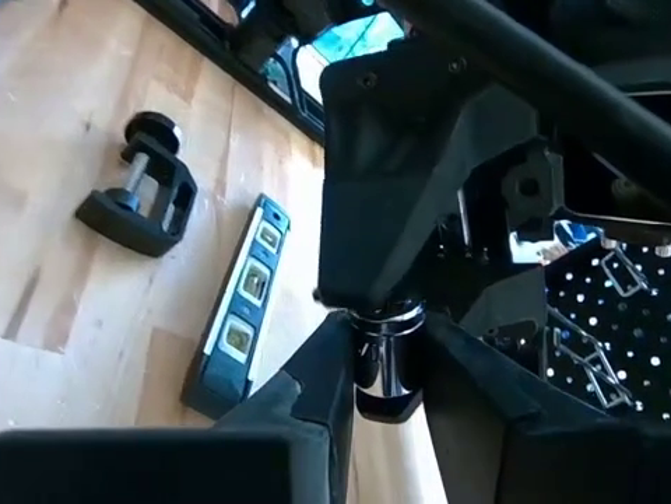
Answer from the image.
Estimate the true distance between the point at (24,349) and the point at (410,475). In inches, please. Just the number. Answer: 12.4
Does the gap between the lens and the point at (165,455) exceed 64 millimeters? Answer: no
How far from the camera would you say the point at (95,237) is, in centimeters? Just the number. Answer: 28.7
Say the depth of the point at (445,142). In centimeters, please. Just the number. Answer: 10.2
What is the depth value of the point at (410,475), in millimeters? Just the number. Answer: 394
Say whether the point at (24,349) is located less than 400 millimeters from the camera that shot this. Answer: yes
